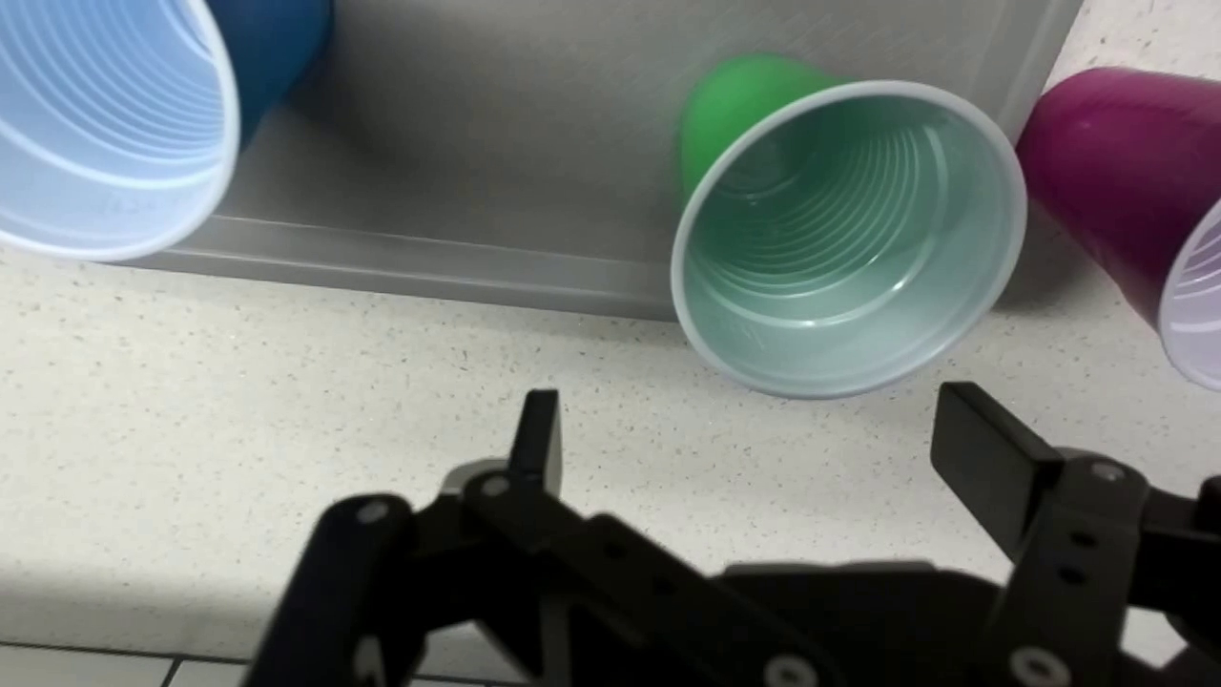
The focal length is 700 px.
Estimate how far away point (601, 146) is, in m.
0.284
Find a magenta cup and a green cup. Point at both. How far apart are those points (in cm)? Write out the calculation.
Magenta cup: at (1127, 182), depth ≈ 22.5 cm
Green cup: at (845, 239), depth ≈ 24.8 cm
Gap across the image ≈ 8.5 cm
Depth gap = 24.8 - 22.5 = 2.3 cm
Straight-line distance = √(gap across the image² + depth gap²) = √(8.5² + 2.3²) = 8.8 cm
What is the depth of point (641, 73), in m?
0.269
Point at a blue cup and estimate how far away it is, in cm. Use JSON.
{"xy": [143, 114], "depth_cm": 21.4}
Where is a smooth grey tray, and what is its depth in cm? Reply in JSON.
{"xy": [495, 173], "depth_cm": 28.8}
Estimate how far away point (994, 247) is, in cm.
18.7
